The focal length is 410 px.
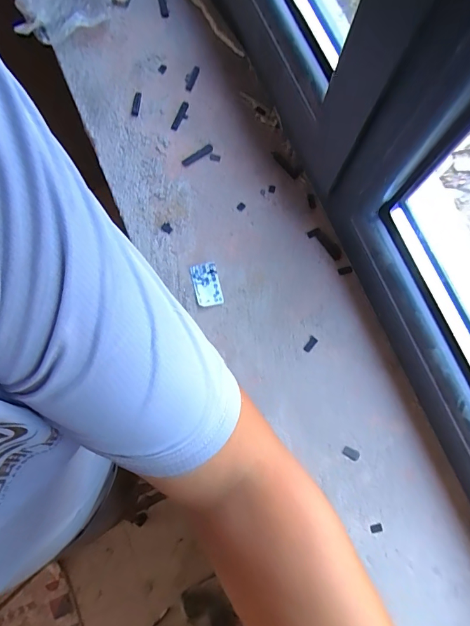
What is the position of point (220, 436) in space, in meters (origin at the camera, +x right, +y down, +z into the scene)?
(-0.009, 0.074, 0.243)

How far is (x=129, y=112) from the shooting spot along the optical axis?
52.1 centimetres

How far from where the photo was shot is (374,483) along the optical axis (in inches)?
16.92

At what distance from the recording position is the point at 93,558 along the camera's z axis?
2.195 m

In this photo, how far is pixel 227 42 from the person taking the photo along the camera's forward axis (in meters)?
0.548

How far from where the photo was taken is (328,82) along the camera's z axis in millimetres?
413

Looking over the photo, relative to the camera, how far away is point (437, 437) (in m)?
0.439

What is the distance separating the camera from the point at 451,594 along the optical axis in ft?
1.353

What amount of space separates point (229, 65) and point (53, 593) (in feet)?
8.368

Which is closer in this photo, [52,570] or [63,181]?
[63,181]

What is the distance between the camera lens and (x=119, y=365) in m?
0.198

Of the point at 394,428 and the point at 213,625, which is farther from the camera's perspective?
the point at 213,625

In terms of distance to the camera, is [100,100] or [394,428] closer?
[394,428]

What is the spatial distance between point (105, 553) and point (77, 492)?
225.2 centimetres

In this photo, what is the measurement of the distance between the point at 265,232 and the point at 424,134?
0.212m

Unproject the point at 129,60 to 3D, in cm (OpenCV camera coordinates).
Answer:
(-13.9, -33.3, 53.7)

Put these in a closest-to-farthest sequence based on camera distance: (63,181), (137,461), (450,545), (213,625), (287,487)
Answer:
(63,181) < (137,461) < (287,487) < (450,545) < (213,625)

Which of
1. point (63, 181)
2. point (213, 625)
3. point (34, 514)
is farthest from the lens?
point (213, 625)

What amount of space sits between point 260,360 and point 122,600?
2.286 meters

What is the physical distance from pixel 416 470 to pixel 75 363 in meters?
0.392

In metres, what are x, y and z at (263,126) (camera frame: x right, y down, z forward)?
(0.037, -0.243, 0.528)

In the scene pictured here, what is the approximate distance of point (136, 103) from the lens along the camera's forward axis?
522 millimetres

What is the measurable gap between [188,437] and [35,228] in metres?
0.133
